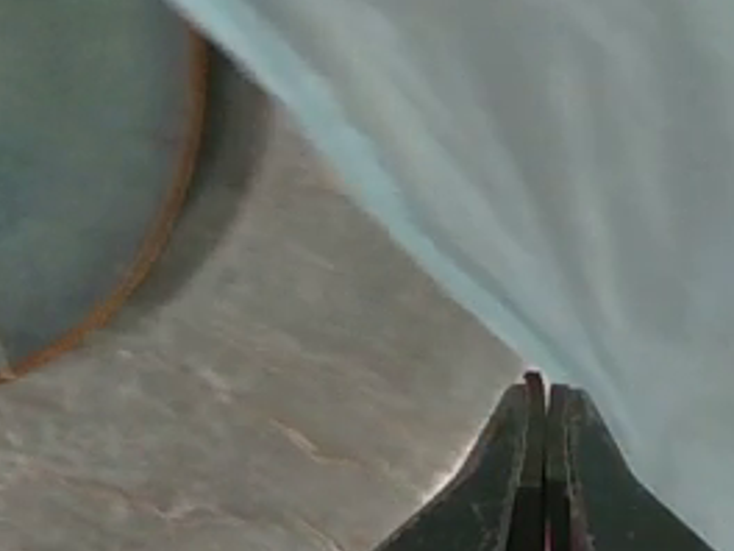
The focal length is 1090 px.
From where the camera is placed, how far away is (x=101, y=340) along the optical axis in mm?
363

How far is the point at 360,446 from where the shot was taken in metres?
0.35

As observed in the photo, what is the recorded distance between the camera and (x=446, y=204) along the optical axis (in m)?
0.21

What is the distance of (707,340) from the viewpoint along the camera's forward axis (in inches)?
8.68

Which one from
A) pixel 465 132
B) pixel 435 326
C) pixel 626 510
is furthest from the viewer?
pixel 435 326

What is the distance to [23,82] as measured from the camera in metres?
0.34

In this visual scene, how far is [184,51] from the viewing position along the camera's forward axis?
31.8cm

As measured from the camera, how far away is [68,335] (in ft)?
1.12

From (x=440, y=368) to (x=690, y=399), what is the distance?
12.2 cm

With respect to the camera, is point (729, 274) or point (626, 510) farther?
point (729, 274)

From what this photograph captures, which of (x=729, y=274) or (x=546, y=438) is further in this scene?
(x=729, y=274)

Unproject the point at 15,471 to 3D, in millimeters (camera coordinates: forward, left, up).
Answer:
(381, 113, -64)

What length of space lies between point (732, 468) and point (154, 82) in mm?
194

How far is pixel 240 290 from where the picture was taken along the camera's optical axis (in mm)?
347

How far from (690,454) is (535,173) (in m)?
0.07

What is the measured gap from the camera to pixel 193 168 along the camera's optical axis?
1.109 feet

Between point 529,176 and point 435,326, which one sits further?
point 435,326

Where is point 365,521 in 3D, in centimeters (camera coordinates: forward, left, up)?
(35.5, -0.1, -7.9)

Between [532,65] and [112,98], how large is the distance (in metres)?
0.16

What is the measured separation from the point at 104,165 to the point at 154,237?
2.6cm

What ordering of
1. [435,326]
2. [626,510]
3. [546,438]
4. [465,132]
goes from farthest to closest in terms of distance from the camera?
[435,326], [465,132], [546,438], [626,510]

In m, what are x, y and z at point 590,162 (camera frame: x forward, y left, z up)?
(0.216, -0.045, 0.023)

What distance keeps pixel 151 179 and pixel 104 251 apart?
27mm
